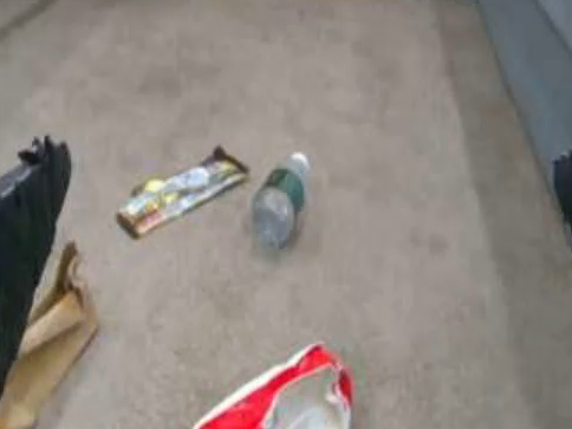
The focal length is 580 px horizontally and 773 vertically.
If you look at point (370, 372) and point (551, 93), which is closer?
point (370, 372)

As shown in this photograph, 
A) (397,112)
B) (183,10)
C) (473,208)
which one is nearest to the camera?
(473,208)

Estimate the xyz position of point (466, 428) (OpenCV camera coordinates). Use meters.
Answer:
(0.183, 0.163, 0.603)

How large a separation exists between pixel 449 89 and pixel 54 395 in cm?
93.8

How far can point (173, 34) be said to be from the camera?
4.213 ft

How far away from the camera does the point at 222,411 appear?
0.559 meters

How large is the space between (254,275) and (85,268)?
0.210 m

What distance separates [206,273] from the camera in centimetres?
72.5

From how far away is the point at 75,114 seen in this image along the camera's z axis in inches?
38.43

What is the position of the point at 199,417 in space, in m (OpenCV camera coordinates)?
(-0.086, 0.149, 0.571)

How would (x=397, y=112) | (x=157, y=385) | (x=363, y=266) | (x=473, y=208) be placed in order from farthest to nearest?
1. (x=397, y=112)
2. (x=473, y=208)
3. (x=363, y=266)
4. (x=157, y=385)

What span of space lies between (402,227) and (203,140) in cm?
34.5

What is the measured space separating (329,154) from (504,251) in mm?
300

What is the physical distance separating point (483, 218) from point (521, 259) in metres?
0.082

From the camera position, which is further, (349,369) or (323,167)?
(323,167)

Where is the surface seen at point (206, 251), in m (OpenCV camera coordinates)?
(-0.105, 0.035, 0.754)

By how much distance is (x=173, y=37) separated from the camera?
127.2cm

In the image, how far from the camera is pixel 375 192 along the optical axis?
0.906 metres

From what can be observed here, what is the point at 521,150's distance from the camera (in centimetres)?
105.3

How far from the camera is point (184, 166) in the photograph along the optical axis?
0.893 meters

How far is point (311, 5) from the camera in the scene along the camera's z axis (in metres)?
1.537

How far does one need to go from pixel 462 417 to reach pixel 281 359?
0.633 feet

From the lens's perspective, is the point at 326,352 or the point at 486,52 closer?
the point at 326,352
